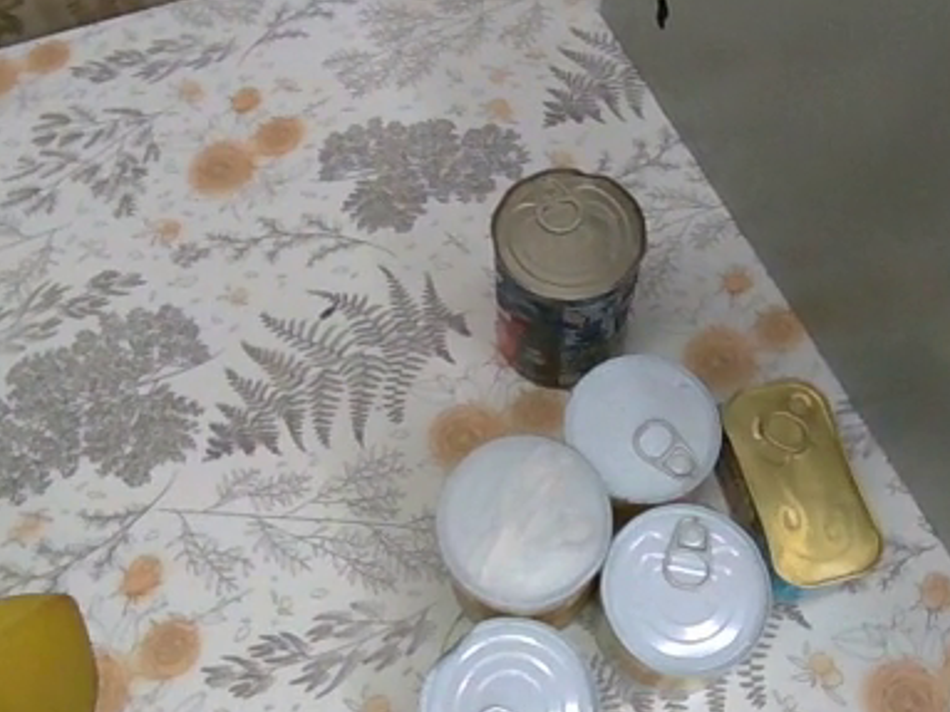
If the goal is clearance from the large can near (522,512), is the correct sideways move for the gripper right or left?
right

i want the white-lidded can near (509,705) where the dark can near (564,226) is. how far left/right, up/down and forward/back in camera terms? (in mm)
right: 23, then up: 201, then forward: 66

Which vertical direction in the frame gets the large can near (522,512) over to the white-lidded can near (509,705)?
down

